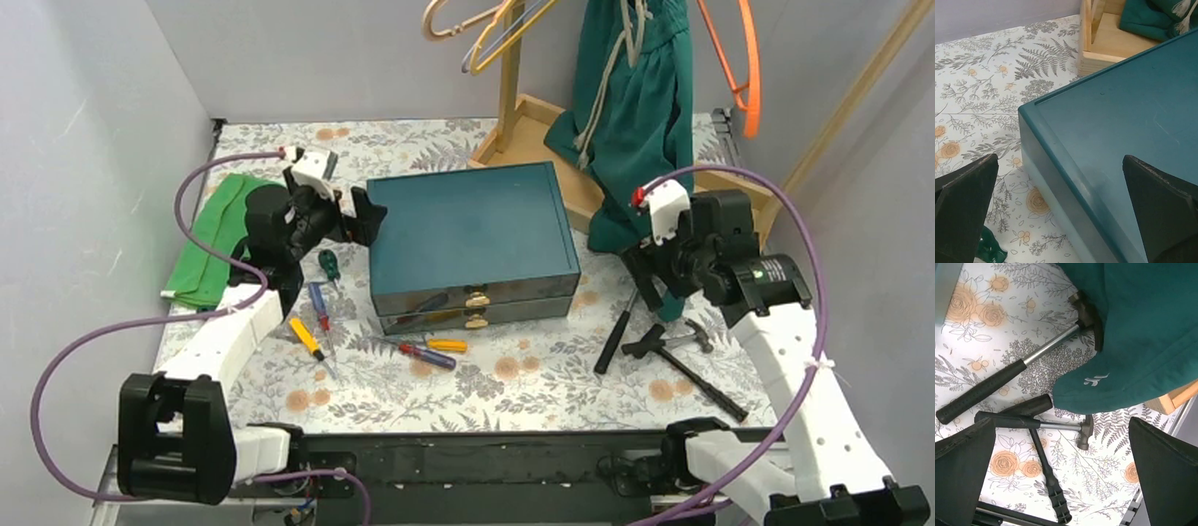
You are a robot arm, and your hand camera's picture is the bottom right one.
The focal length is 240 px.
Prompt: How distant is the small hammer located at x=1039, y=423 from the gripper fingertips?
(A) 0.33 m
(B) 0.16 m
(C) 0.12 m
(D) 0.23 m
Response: B

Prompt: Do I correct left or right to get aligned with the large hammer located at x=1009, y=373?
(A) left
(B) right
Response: A

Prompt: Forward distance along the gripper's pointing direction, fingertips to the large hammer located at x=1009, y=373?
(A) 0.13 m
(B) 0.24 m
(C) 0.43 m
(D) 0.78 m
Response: A

